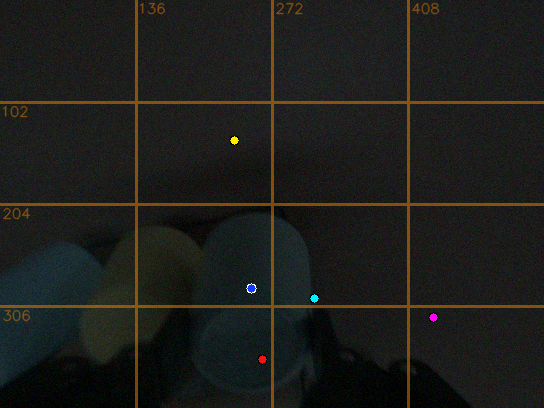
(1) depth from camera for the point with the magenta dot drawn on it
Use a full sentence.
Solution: The estimated depth of the point with the magenta dot drawn on it from the camera is 35.9cm.
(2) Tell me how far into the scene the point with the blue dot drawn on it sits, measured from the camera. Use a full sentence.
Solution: In camera coordinates, the point with the blue dot drawn on it has a depth of 14.0cm.
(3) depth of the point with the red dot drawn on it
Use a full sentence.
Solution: The distance between the lens and the point with the red dot drawn on it is 14.3cm.
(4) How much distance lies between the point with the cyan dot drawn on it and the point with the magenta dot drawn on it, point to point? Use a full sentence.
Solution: Between the point with the cyan dot drawn on it and the point with the magenta dot drawn on it, the distance is 13.4cm.
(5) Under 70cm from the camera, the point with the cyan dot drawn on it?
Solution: yep
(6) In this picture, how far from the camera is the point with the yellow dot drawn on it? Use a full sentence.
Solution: From the viewpoint of this photo, the point with the yellow dot drawn on it is 31.1cm away.
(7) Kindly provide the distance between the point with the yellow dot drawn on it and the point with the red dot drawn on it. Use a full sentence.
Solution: A string stretched from the point with the yellow dot drawn on it to the point with the red dot drawn on it would measure 21.4cm.
